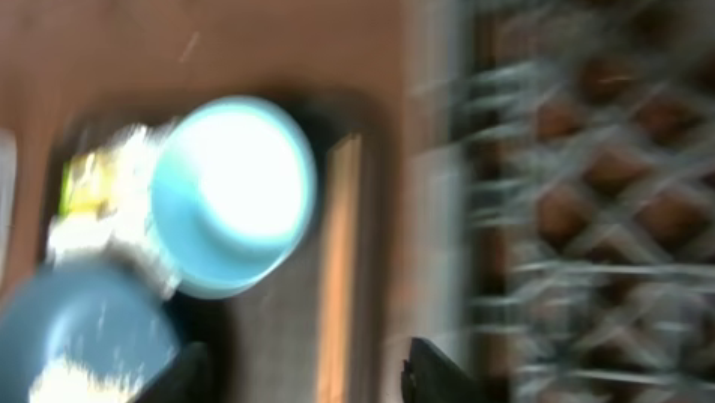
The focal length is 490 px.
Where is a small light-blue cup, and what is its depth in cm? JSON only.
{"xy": [235, 173], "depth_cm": 35.7}
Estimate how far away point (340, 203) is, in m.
0.330
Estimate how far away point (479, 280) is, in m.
0.287
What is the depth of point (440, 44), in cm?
31.4
